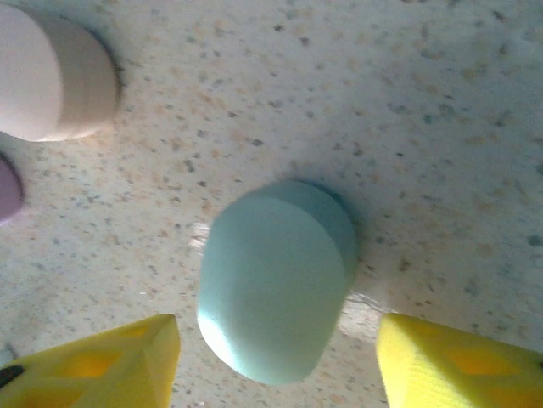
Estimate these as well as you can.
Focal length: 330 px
[request] As a diptych made by cutting this image in two, which panel shows the part of the pink case at pixel (51, 72), left or right?
[reply] left
[request] To keep a napkin apart from the pink case at pixel (51, 72), which side of the photo, right or left, should it be placed on?
[reply] right
